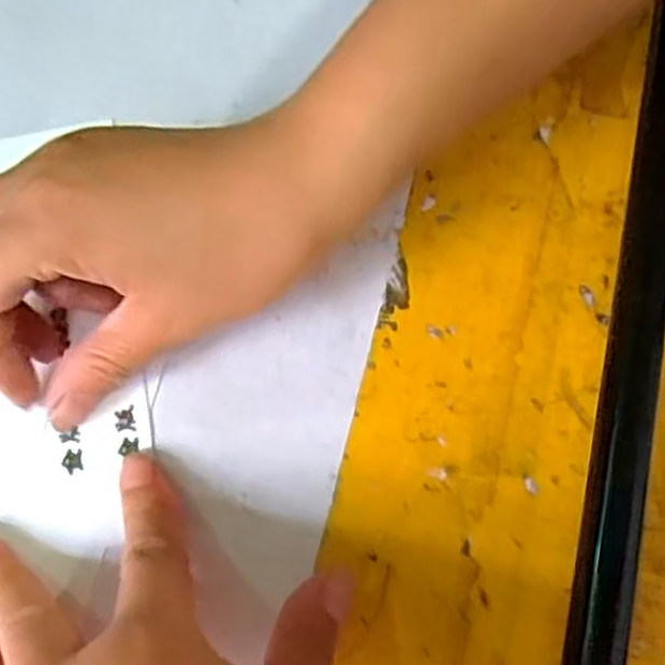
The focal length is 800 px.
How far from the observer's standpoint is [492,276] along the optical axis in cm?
28.4

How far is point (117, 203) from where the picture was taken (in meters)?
0.229

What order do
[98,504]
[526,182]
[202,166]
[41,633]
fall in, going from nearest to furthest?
[41,633] < [202,166] < [98,504] < [526,182]

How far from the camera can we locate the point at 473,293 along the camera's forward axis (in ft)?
0.924

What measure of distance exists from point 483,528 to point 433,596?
27 mm

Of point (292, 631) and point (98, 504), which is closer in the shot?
point (292, 631)

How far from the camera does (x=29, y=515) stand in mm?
263

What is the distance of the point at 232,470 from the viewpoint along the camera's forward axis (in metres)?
0.265

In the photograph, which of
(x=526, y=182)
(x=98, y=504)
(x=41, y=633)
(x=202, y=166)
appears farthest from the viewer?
(x=526, y=182)

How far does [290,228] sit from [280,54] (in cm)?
12.2

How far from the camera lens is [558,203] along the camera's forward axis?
0.296 m

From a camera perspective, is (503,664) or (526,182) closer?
(503,664)

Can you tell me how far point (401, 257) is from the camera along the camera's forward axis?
29.1cm

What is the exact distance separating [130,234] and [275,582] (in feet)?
0.372

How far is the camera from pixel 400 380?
27.2cm

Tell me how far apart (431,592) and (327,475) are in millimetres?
51

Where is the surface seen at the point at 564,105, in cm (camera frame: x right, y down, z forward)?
(8.9, -8.5, 31.0)

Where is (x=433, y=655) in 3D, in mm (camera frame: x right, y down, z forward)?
(31, 100, 234)

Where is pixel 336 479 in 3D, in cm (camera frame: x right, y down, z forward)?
(0.2, 4.9, 26.0)

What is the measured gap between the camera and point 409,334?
0.914 feet

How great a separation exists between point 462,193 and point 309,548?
0.465ft

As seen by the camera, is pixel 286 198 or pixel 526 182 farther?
pixel 526 182

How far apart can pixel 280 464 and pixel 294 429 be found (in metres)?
0.013
